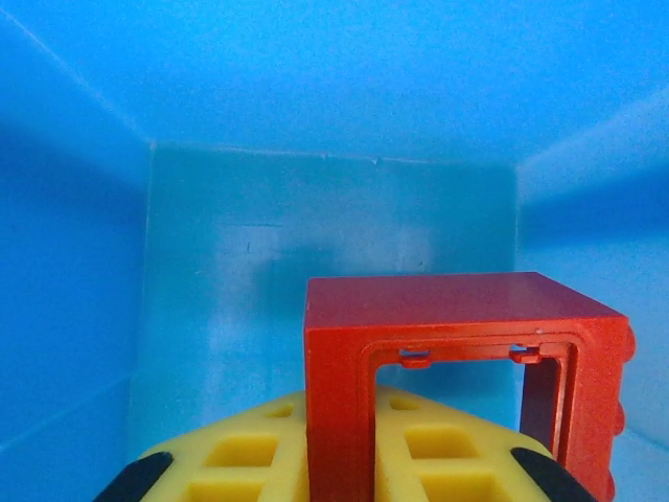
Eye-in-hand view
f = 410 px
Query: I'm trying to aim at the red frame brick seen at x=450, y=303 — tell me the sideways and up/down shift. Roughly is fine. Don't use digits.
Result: Right two centimetres, up three centimetres.
